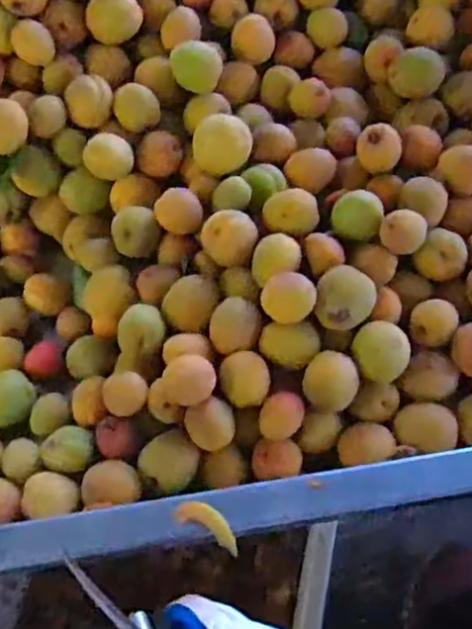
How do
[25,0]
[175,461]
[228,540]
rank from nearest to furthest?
[228,540], [175,461], [25,0]

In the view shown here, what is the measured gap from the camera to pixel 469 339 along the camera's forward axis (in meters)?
0.46

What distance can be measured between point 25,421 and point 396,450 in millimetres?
262

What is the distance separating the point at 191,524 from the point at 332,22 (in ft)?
1.38

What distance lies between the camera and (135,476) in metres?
0.45

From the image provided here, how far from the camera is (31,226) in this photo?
554mm

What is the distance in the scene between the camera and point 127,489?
1.465 feet

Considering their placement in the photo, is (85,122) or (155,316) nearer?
(155,316)

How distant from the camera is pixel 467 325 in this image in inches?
18.38

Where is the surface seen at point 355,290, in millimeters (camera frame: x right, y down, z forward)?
(79, -16, 441)

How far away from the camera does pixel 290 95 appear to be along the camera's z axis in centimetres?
53.6

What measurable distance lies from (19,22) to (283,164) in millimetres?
241

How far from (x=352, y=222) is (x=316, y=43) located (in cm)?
19.2

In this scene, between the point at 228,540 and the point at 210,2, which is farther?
the point at 210,2

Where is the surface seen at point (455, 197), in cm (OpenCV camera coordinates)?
(16.5, -8.8, 50.0)

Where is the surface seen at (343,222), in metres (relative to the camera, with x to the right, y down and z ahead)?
(0.078, -0.067, 0.482)

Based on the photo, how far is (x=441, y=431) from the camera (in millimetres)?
448

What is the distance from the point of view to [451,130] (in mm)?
538

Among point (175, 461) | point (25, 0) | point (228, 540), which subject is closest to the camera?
point (228, 540)

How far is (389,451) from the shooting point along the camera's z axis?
17.58 inches

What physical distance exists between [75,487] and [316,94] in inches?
13.56

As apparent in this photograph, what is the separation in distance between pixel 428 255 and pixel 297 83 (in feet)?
0.58

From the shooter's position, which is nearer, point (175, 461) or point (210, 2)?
point (175, 461)
